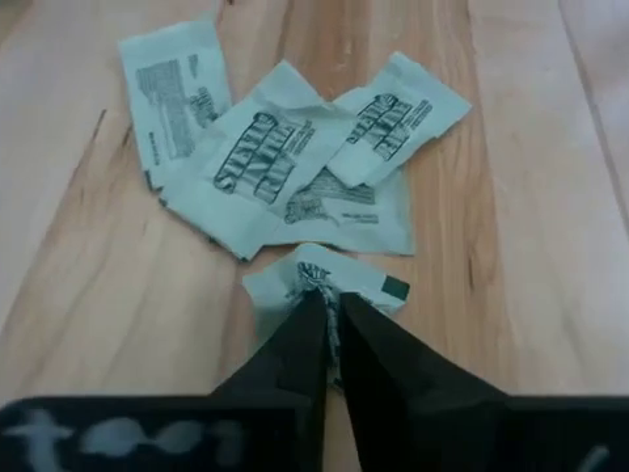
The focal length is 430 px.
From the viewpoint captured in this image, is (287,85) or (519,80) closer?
(287,85)

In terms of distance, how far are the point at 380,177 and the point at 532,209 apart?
49 mm

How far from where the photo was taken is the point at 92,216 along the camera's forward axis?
112 mm

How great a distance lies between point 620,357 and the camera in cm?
11.5

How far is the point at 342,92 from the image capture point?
142 millimetres

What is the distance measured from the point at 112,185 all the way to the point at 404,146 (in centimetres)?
8.7

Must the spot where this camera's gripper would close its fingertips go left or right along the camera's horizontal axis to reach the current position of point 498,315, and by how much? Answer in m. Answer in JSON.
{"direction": "right", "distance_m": 0.044}

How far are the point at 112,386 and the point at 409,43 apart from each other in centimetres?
14.6

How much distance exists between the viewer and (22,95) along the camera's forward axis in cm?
12.5

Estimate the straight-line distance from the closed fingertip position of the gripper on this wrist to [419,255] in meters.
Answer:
0.030

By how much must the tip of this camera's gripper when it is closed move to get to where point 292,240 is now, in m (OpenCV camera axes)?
(-0.012, -0.019, 0.004)

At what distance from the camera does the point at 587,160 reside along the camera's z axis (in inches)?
5.65

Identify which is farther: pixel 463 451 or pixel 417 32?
pixel 417 32

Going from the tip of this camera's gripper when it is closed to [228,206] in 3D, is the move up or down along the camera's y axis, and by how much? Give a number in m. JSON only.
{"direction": "up", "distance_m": 0.028}

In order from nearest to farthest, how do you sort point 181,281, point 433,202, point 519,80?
point 181,281 → point 433,202 → point 519,80

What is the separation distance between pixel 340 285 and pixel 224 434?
0.077 metres

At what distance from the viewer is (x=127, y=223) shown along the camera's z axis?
0.368 ft

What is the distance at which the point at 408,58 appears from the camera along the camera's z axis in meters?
0.151

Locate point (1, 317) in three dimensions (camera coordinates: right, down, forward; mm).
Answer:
(-75, 20, 98)

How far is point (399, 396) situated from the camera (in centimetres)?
6.2

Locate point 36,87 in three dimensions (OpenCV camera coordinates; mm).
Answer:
(-86, -46, 127)

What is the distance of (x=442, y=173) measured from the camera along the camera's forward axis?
13.3cm

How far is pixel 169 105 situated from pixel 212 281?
57 mm

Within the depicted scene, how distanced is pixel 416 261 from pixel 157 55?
103 millimetres

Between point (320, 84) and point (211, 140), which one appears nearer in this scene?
point (211, 140)

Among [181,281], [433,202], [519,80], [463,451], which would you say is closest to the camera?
[463,451]

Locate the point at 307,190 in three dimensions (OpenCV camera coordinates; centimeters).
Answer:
(-0.2, -1.3, 12.1)
